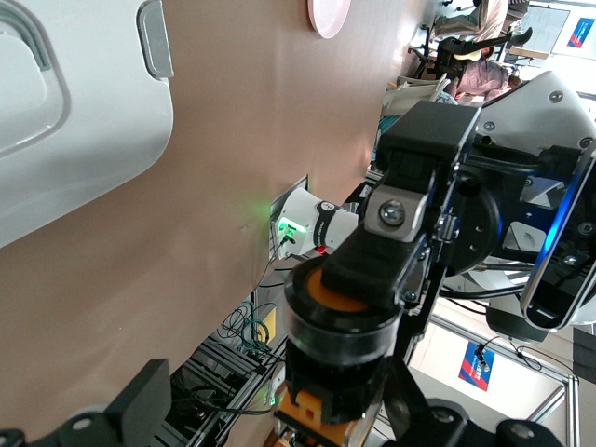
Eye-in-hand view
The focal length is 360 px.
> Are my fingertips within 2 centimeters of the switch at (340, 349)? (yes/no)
No.
